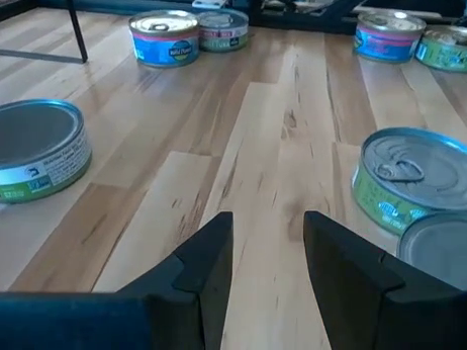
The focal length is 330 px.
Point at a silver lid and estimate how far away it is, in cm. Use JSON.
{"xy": [16, 133], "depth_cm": 23.0}
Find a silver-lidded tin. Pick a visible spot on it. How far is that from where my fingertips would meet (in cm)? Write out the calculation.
Where the fingertips would meet: at (273, 228), depth ≈ 11.0 cm
Silver-lidded tin: at (163, 29), depth ≈ 37.6 cm
Ahead = object depth − fingertip depth = 37.6 − 11.0 = 26.6 cm
Right of the fingertips ≈ -10.2 cm
Down from the fingertips ≈ -18.2 cm
Distance = √(ahead² + right² + down²) = √(26.6² + (-10.2)² + (-18.2)²) = 33.8 cm
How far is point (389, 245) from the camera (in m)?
0.204
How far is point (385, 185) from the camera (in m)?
0.199
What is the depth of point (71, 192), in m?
0.230
